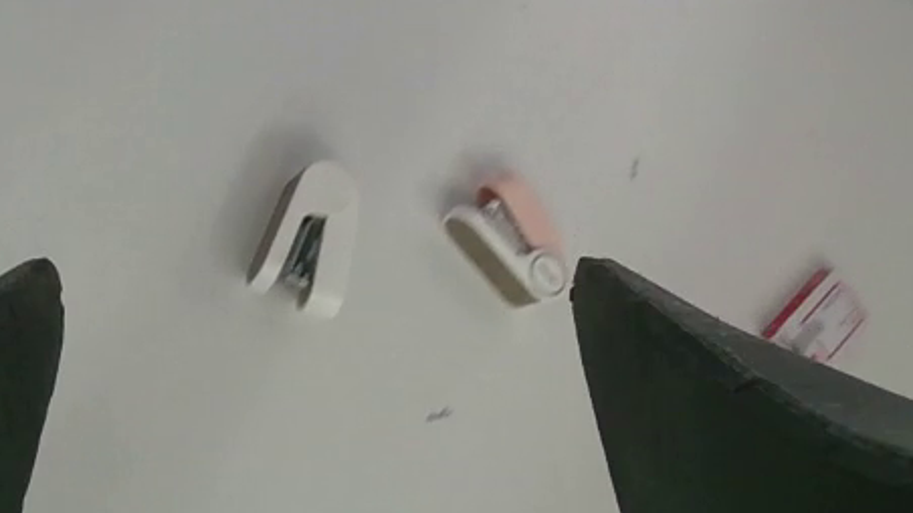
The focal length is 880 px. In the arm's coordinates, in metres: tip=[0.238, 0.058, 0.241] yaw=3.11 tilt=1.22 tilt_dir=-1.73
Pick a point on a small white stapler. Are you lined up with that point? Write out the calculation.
Small white stapler: pixel (301, 259)
Going straight down, the gripper lands at: (131, 383)
Gap right in the image ≈ 0.071 m
Gap up in the image ≈ 0.055 m
Image right, in the arm's axes = (cos(yaw), sin(yaw)) = (cos(3.11), sin(3.11)) = (-1.000, 0.032)
Image up, in the arm's axes = (-sin(yaw), cos(yaw)) = (-0.032, -1.000)
Move = gap right × image right + gap up × image up = 0.071 × (-1.000, 0.032) + 0.055 × (-0.032, -1.000) = (-0.073, -0.053) m
Goal = tip + move = (0.238, 0.058) + (-0.073, -0.053) = (0.165, 0.005) m
Length of the move = √((-0.073)² + (-0.053)²) = 0.090 m
Lined up (within 0.02 m)? 0.090 ≥ 0.02, so no
